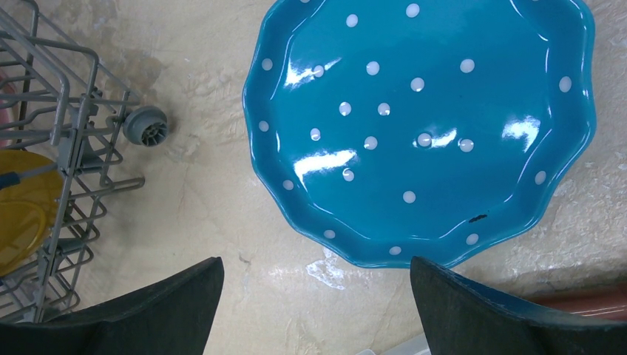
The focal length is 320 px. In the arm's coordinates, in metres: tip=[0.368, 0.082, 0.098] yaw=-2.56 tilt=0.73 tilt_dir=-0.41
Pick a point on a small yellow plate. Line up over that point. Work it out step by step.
Small yellow plate: at (29, 206)
Spot straight below the gripper: (365, 220)
Error right in the image ≈ -0.237 m
Error up in the image ≈ 0.005 m
Image right, in the arm's axes = (cos(yaw), sin(yaw)) = (cos(-2.56), sin(-2.56)) = (-0.836, -0.549)
Image up, in the arm's axes = (-sin(yaw), cos(yaw)) = (0.549, -0.836)
Move = error right × image right + error up × image up = -0.237 × (-0.836, -0.549) + 0.005 × (0.549, -0.836) = (0.201, 0.126) m
New position = tip + move = (0.368, 0.082) + (0.201, 0.126) = (0.569, 0.208) m
Distance to move = √(0.201² + 0.126²) = 0.237 m
Lined up already (within 0.02 m)? 0.237 ≥ 0.02, so no
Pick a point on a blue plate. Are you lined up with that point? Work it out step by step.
Blue plate: at (418, 103)
Spot straight below the gripper: (365, 220)
Error right in the image ≈ 0.033 m
Error up in the image ≈ 0.075 m
Image right, in the arm's axes = (cos(yaw), sin(yaw)) = (cos(-2.56), sin(-2.56)) = (-0.836, -0.549)
Image up, in the arm's axes = (-sin(yaw), cos(yaw)) = (0.549, -0.836)
Move = error right × image right + error up × image up = 0.033 × (-0.836, -0.549) + 0.075 × (0.549, -0.836) = (0.014, -0.081) m
New position = tip + move = (0.368, 0.082) + (0.014, -0.081) = (0.382, 0.001) m
Distance to move = √(0.014² + (-0.081)²) = 0.082 m
Lined up (within 0.02 m)? 0.082 ≥ 0.02, so no
